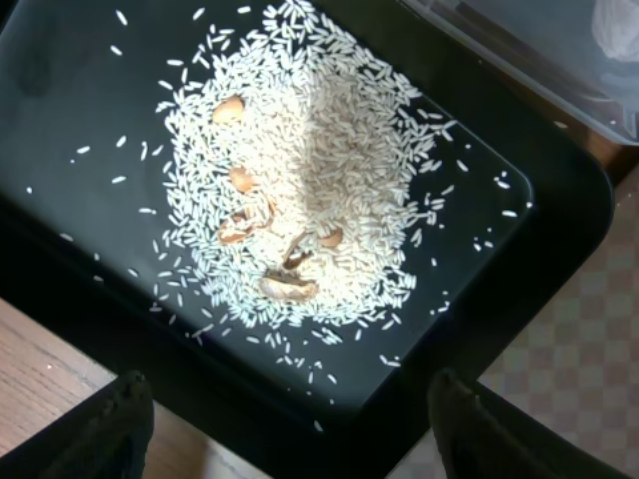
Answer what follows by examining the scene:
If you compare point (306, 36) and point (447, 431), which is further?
point (306, 36)

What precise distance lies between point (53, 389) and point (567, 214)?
27.0 cm

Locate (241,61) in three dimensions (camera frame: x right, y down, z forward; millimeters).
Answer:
(-35, -80, 192)

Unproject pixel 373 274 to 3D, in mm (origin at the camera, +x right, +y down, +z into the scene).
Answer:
(26, 17, 213)

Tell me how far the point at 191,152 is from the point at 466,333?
0.510ft

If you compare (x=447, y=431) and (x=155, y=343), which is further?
(x=155, y=343)

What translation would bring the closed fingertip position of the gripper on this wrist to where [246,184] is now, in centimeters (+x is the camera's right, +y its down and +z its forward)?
(-2.6, -6.0, 10.6)

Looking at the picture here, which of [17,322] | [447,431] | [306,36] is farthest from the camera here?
[17,322]

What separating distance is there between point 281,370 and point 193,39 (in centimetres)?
16.6

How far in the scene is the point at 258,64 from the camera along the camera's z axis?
19.2 centimetres

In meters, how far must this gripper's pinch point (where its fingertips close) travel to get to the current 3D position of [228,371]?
0.137

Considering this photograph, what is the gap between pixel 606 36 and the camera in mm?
184

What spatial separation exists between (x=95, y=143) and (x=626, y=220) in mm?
254

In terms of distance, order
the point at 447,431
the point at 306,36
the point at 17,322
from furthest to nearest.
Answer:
the point at 17,322 → the point at 306,36 → the point at 447,431

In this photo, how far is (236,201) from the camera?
20.3cm

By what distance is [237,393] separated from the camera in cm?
21.8

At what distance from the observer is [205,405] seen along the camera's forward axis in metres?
0.196

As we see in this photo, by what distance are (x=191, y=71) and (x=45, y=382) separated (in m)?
0.181

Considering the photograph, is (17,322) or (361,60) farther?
(17,322)

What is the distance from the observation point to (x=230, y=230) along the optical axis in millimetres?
206

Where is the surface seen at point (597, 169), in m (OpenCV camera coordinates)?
(0.104, -0.026, 0.170)

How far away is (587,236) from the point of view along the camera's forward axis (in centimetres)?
18.1

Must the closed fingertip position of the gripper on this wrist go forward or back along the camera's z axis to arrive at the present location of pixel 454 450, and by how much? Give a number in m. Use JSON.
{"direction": "back", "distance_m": 0.018}

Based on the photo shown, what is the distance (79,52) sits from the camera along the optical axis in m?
0.189

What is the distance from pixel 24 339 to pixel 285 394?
0.464 feet

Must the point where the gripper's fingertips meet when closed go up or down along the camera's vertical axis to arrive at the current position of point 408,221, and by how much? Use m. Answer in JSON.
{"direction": "up", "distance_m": 0.042}

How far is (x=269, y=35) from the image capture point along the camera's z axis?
0.625 ft
